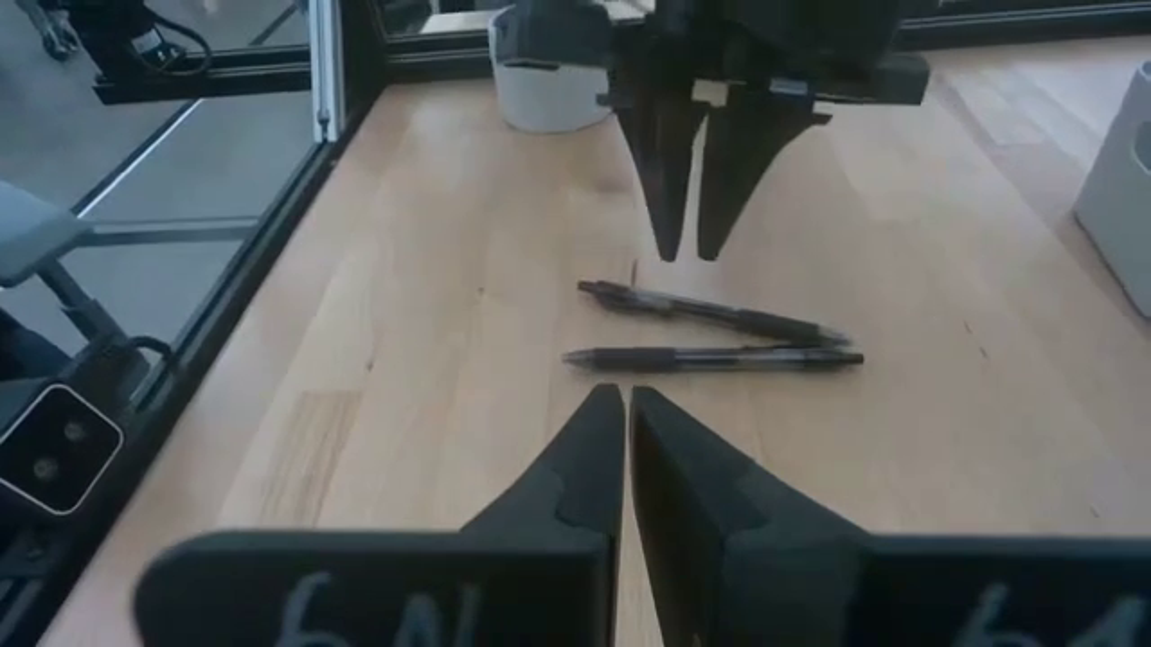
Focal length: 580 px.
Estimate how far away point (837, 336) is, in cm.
28.8
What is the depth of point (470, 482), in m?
0.253
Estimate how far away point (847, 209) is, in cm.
36.3
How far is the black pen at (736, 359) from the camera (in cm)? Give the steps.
True span ≈ 14.6 cm
Edges: (563, 359), (864, 359)
Apparent span = 864 - 563 = 301 px
Depth = focal length × true span / apparent span = 580 × 14.6 / 301 = 28.1 cm
